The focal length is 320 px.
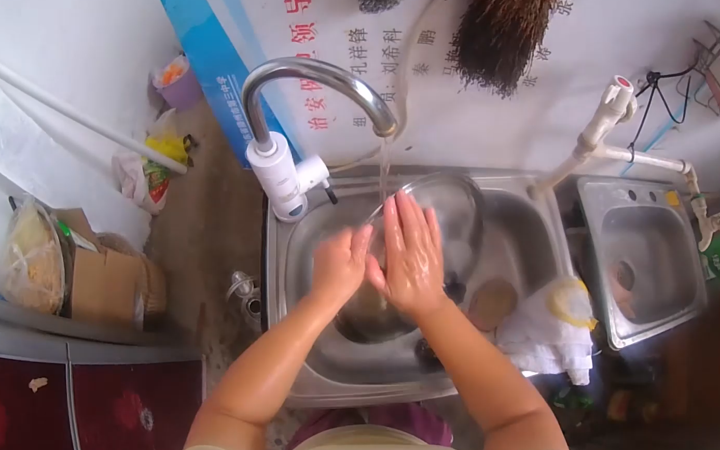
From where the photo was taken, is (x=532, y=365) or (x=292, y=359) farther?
(x=532, y=365)

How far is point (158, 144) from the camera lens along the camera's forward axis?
1.429 metres

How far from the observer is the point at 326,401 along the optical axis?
1.402ft

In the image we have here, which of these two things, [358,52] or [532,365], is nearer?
[358,52]

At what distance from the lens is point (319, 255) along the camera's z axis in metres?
0.384

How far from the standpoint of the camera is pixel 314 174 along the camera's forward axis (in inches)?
17.82

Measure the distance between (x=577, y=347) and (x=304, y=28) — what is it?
606mm

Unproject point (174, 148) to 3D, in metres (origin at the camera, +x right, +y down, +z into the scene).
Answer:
(-0.985, -0.396, 1.455)

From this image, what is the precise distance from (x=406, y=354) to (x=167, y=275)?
119.8 centimetres

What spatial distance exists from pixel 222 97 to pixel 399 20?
0.788 feet

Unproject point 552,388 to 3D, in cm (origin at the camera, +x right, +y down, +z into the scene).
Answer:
(83.6, 72.5, 108.5)

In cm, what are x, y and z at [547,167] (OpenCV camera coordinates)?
(34.3, -10.6, 50.8)

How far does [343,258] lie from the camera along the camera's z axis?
372 mm

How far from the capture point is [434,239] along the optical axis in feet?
1.318

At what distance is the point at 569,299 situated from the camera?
447 mm

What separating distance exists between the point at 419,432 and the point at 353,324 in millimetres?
252

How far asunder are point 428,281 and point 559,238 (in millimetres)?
301

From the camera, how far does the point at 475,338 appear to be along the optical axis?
13.24 inches

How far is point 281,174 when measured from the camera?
0.383 metres

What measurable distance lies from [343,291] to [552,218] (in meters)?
0.408
